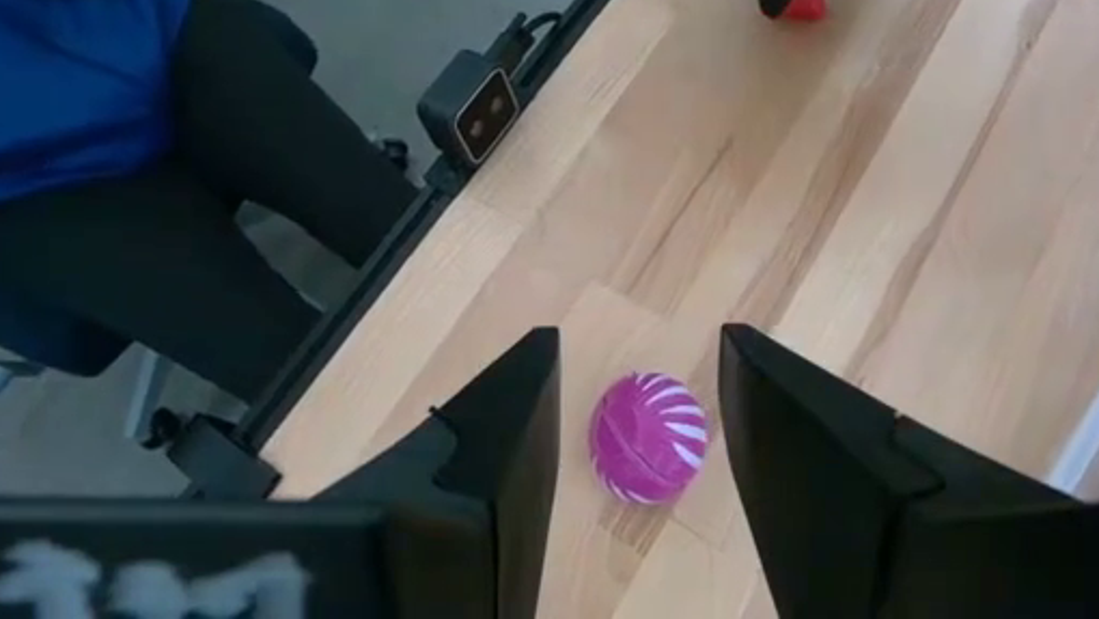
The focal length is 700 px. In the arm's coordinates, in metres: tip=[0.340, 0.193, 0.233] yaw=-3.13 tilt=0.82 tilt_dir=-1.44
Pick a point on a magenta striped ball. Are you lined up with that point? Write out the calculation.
Magenta striped ball: pixel (649, 415)
Spot straight below the gripper: (651, 489)
Error right in the picture ≈ 0.000 m
Error up in the picture ≈ 0.028 m
Picture right, in the arm's axes = (cos(yaw), sin(yaw)) = (cos(-3.13), sin(-3.13)) = (-1.000, -0.012)
Picture up, in the arm's axes = (-sin(yaw), cos(yaw)) = (0.012, -1.000)
Move = error right × picture right + error up × picture up = 0.000 × (-1.000, -0.012) + 0.028 × (0.012, -1.000) = (0.000, -0.028) m
New position = tip + move = (0.340, 0.193) + (0.000, -0.028) = (0.340, 0.165) m
Distance to move = √(0.000² + (-0.028)²) = 0.028 m
Lined up (within 0.02 m)? 0.028 ≥ 0.02, so no
